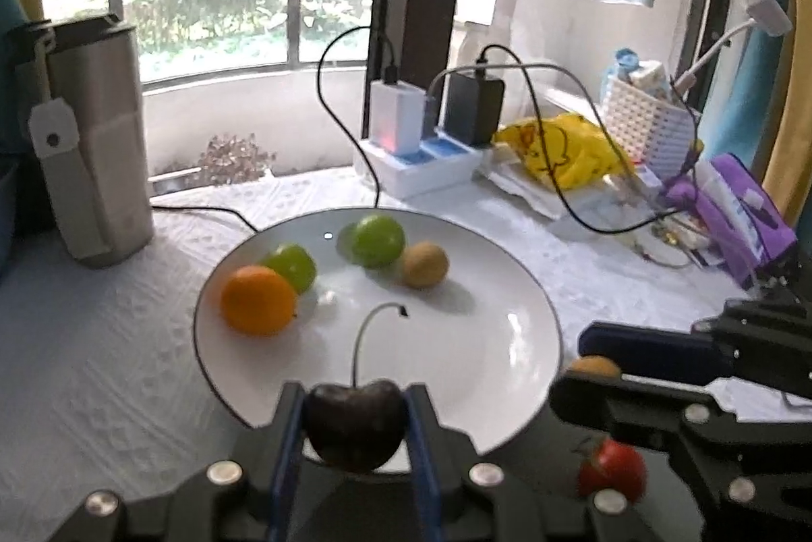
Can you estimate how wide the orange fruit near (259,301) actually is in inches? Number only.

1.4

Now find how far the orange fruit near (259,301) is from the white plate near (480,337). Answer in inches. Number only.

4.6

Let me know the depth of the orange fruit near (259,301). Answer in inches. Number only.

7.5

